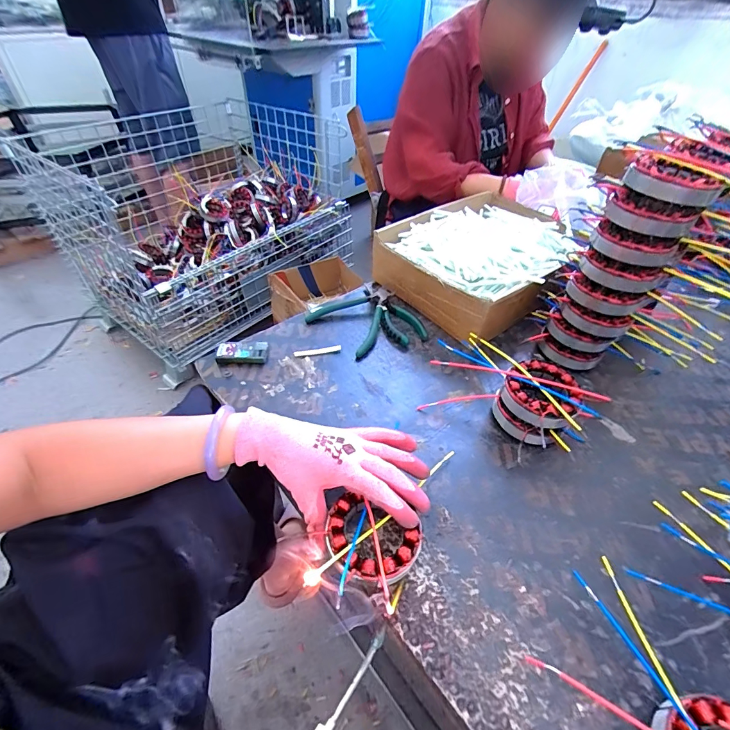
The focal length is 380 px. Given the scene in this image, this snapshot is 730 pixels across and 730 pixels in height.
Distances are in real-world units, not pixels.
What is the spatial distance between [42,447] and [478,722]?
40.4cm

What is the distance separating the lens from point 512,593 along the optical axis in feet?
1.135

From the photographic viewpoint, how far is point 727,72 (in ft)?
4.437

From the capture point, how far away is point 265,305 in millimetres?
1300

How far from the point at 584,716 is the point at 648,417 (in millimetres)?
356

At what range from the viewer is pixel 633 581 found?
0.356m

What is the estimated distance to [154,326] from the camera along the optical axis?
1.123m

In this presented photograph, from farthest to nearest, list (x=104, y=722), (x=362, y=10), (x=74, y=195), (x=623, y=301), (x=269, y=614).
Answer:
1. (x=362, y=10)
2. (x=74, y=195)
3. (x=269, y=614)
4. (x=623, y=301)
5. (x=104, y=722)

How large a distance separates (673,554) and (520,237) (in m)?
0.484

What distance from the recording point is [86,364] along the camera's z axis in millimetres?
1348

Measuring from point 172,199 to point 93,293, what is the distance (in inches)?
18.36

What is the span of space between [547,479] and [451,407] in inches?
5.34

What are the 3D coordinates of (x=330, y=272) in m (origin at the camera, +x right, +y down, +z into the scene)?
(-0.118, -0.312, 1.292)

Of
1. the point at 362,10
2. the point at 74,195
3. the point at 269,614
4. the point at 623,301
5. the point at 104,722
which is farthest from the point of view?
the point at 362,10

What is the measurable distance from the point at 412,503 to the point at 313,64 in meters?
1.864

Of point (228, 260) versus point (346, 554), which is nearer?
point (346, 554)

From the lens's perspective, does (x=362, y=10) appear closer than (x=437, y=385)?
No

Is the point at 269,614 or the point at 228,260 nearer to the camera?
the point at 269,614

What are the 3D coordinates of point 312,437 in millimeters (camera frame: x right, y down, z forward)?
(-50, 68, 362)

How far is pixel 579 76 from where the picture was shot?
64.49 inches

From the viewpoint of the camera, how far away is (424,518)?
1.291ft

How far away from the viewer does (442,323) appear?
59.2cm

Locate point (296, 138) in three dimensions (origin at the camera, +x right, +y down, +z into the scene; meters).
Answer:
(-0.254, -0.836, 1.414)
